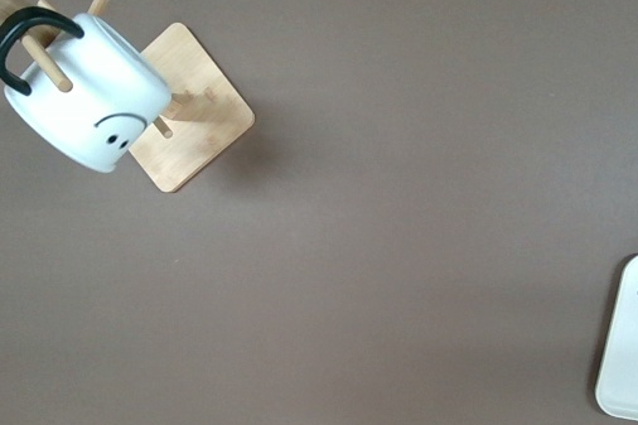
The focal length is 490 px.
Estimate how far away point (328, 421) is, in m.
0.679
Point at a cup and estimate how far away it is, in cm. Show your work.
Location: (92, 121)
Edges: (32, 126), (114, 30)
Apparent span = √((114 − 32)² + (126 − 30)²) = 126 px
Actual span ≈ 9.4 cm
Distance from the camera = focal length × actual span ÷ apparent span = 490 × 9.4 ÷ 126 = 36.6 cm
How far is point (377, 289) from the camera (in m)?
0.654
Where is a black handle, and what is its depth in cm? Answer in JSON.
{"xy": [30, 17], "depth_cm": 32.7}
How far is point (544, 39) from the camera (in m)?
0.604
